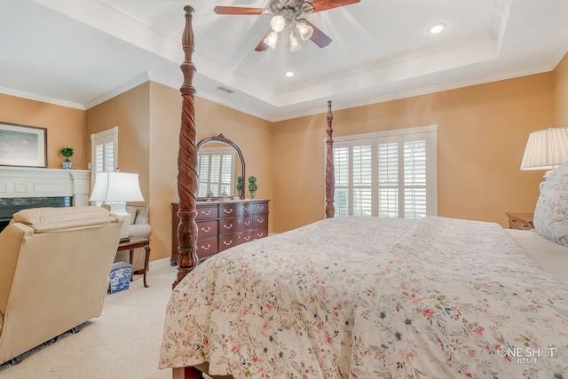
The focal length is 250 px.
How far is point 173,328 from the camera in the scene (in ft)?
3.93

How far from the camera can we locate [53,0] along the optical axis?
224 centimetres

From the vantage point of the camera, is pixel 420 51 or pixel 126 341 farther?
pixel 420 51

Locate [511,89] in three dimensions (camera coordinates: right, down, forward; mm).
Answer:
(3050, -1344, 3369)

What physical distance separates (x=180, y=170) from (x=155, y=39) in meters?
2.36

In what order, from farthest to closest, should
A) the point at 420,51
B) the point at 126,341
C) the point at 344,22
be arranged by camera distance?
the point at 420,51
the point at 344,22
the point at 126,341

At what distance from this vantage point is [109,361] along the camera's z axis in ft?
5.41

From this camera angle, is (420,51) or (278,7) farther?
(420,51)

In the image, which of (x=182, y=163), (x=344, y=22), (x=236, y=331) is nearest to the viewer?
(x=236, y=331)

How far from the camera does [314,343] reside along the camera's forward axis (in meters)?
0.89

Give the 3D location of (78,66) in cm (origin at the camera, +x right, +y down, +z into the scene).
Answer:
(-272, -163, 333)

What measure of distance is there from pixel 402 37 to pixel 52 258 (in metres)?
4.06

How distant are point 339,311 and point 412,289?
0.25 m

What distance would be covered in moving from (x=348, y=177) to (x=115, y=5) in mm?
3899

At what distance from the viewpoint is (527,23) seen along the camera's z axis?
240cm

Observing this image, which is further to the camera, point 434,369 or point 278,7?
point 278,7

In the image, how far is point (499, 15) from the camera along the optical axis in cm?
264

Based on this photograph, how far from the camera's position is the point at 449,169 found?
3756 mm

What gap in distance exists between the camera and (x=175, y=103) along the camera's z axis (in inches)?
149

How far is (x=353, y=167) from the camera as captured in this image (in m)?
4.54

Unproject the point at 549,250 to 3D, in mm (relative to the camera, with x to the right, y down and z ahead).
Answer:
(1301, 300, 1230)

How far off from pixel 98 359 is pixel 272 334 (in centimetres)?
148

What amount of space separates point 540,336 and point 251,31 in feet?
11.2
